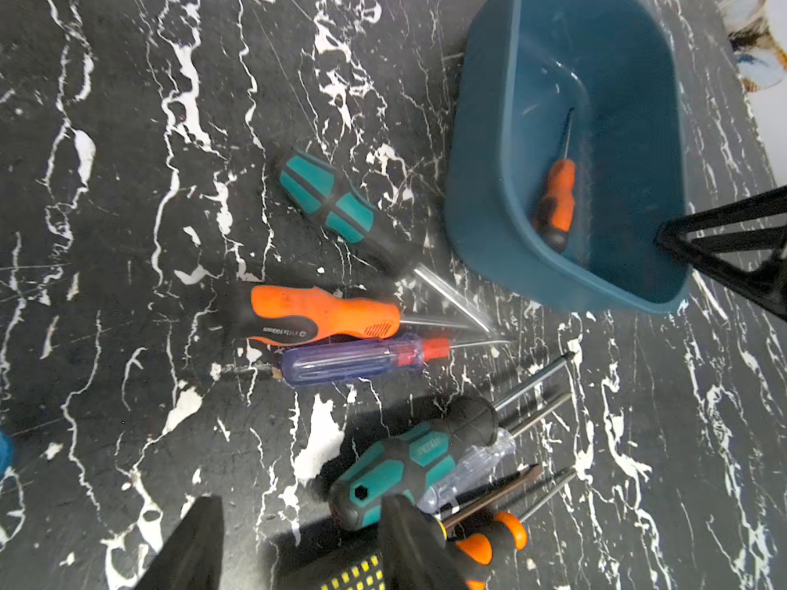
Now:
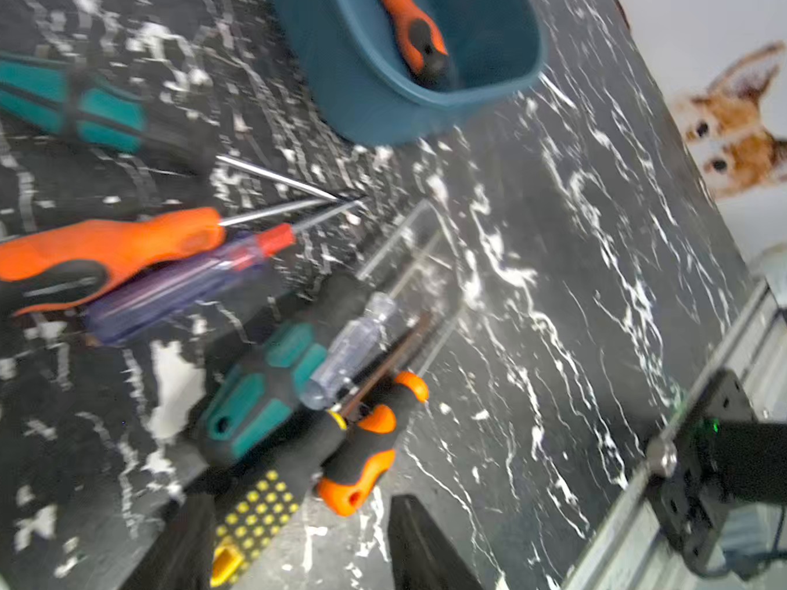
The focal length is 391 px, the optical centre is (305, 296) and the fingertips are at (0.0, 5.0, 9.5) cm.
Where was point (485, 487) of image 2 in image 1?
out of view
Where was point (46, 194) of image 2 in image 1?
[279, 250]
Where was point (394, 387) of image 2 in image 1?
[493, 522]
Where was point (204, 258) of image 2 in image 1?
[378, 345]
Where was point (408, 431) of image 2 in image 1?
[494, 571]
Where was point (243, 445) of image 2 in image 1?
[371, 518]
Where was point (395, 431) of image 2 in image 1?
[489, 566]
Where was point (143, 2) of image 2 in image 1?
[384, 127]
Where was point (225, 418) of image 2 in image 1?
[364, 488]
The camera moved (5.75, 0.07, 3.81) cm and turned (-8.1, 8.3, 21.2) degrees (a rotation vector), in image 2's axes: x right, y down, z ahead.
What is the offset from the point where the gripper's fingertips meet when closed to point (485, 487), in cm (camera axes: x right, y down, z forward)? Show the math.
Match in image 1: out of view, so can't triangulate
Depth ≈ 24.2 cm
Right of the camera ≈ 11.2 cm
Down from the camera ≈ 11.1 cm
Offset = (right, down, depth) - fingertips = (11.2, 11.1, 24.2) - (0.0, 5.0, 9.5) = (11.2, 6.1, 14.7) cm
If I closed now, would that point be between the fingertips? no
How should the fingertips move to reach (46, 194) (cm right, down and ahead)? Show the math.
Match in image 1: (279, 250)
Lens distortion: small
Without the rotation = (279, 250) rotated by (8.1, -8.3, -21.2) degrees = (195, 216)
Shift in x = 195 - 46 = 149 px
Pixels from centre = 195 - 305 = -110 px
Depth = (focal length × move right - pixels from centre × move ahead) / shift = (391 × 5.75 - (-110) × 3.81) / 149 = (2248.25 - (-419.1)) / 149 = 2667.35 / 149 = 17.9 cm
Right of the camera ≈ -11.9 cm
Down from the camera ≈ -4.4 cm
Offset = (right, down, depth) - fingertips = (-11.9, -4.4, 17.9) - (0.0, 5.0, 9.5) = (-11.9, -9.4, 8.4) cm
If I closed now, would that point be between the fingertips? no
